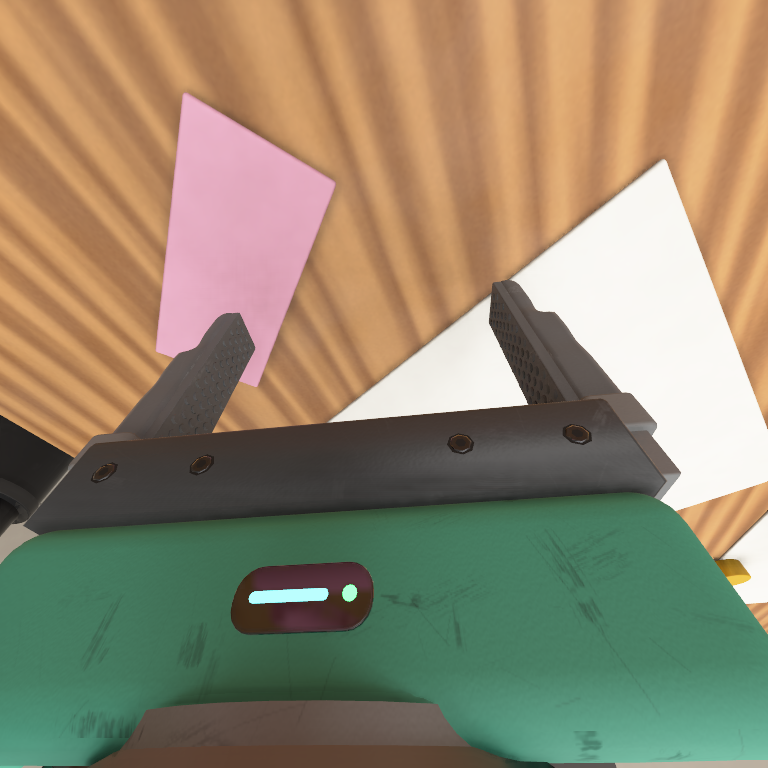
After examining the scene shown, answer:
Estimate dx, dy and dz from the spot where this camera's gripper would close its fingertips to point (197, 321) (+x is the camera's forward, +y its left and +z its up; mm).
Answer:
(29, 93, 4)

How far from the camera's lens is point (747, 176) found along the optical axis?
5.41 inches

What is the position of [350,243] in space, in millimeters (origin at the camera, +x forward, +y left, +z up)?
(155, 16, 66)

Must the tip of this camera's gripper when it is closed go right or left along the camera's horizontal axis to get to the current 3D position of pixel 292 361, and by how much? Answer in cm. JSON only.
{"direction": "left", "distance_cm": 4.8}

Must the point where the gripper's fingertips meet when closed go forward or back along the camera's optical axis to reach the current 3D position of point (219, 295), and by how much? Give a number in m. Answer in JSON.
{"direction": "forward", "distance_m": 0.019}

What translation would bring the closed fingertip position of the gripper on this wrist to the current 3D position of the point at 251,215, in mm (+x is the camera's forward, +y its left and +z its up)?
(-6, 50, 43)

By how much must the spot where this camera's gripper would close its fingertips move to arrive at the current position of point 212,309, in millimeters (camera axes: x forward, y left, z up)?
(24, 83, 9)

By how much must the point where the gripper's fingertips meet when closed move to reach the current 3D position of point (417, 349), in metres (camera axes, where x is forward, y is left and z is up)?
(0.045, -0.028, -0.010)

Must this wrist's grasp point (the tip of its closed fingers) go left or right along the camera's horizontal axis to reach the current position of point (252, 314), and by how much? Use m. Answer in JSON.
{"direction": "left", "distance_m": 0.062}

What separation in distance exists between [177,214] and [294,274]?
0.054 m

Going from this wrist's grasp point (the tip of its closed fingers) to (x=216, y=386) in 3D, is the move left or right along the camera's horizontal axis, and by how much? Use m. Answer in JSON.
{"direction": "left", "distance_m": 0.055}

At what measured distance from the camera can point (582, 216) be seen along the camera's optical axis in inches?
5.80

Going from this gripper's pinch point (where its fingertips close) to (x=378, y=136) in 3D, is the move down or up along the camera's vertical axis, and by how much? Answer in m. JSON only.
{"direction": "up", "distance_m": 0.066}

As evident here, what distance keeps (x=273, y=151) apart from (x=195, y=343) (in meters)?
0.111

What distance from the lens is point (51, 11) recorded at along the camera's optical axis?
107 mm

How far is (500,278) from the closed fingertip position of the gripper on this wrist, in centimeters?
7.3

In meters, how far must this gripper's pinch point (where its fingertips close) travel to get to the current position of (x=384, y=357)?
0.052

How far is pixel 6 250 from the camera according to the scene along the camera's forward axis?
0.513 feet

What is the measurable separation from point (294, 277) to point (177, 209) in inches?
2.15

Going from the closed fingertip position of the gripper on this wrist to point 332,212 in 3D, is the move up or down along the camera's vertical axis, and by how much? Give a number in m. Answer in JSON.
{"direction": "up", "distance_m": 0.046}
